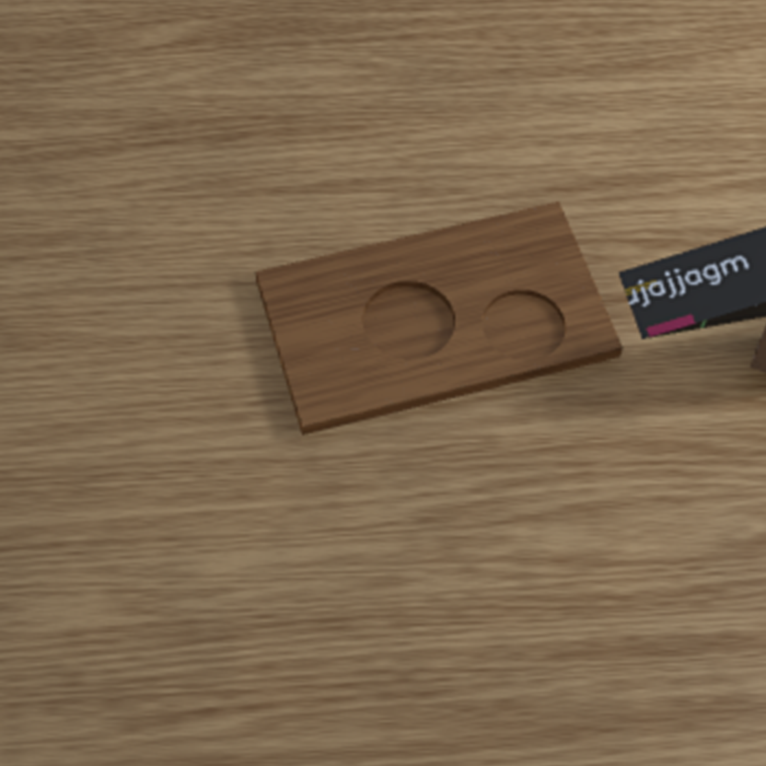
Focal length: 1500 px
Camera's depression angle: 61°
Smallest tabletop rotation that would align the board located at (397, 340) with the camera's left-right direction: 16°
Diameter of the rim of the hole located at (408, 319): 5 cm
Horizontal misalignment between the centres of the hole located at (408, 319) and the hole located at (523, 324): 6 cm
